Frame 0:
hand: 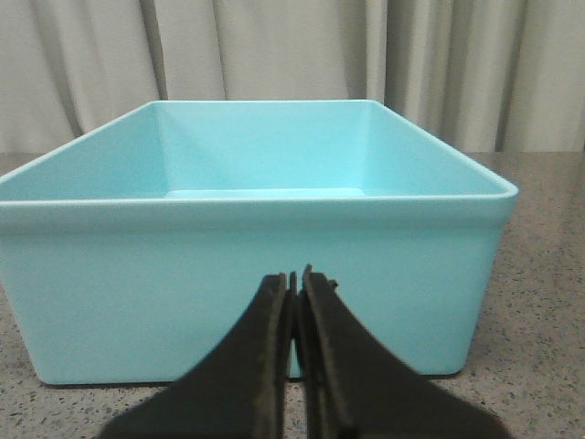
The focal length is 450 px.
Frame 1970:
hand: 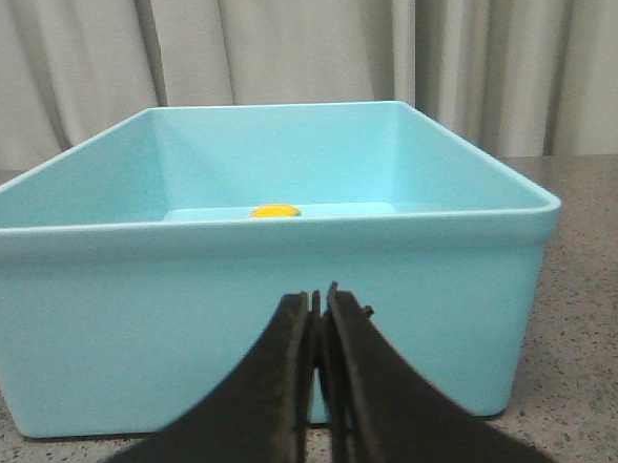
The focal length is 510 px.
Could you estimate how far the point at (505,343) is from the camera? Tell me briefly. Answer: 22 centimeters from the camera.
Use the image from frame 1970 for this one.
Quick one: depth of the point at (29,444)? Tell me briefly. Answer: Somewhere near 23 centimeters.
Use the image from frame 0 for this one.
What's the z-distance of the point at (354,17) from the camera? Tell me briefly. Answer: Looks like 63 centimeters.
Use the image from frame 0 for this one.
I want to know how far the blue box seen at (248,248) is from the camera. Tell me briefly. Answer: 20 centimeters, roughly.
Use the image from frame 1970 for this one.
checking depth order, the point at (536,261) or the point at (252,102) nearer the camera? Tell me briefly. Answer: the point at (536,261)
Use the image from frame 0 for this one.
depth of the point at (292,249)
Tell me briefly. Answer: 20 centimeters or so.
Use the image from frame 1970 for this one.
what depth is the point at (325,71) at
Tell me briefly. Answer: 65 centimeters or so.
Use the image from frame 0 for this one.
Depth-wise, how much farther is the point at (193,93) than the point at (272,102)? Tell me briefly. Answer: 17 centimeters farther.
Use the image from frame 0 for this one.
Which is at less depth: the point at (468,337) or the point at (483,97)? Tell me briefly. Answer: The point at (468,337) is the nearer one.
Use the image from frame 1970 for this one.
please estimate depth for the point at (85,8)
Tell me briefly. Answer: Approximately 60 centimeters.
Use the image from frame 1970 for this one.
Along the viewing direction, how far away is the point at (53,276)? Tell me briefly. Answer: The depth is 19 centimeters.
